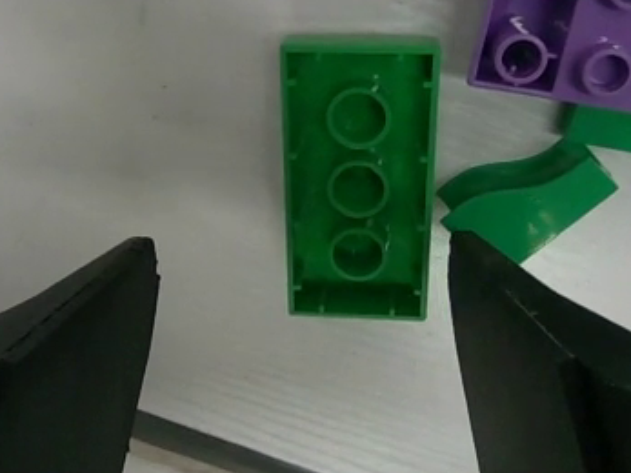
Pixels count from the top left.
Tell me the gap between the fingertips and the purple brick @ x=624, y=22.
(a) 3.6 cm
(b) 7.5 cm
(b) 7.5 cm
Determine the left-right offset of the green brick @ x=357, y=91 from the fingertips. Use cm.
right: 1.1 cm
In the direction the gripper is pointing, how far off is the green brick @ x=357, y=91?
(a) 2.2 cm
(b) 1.0 cm
(a) 2.2 cm
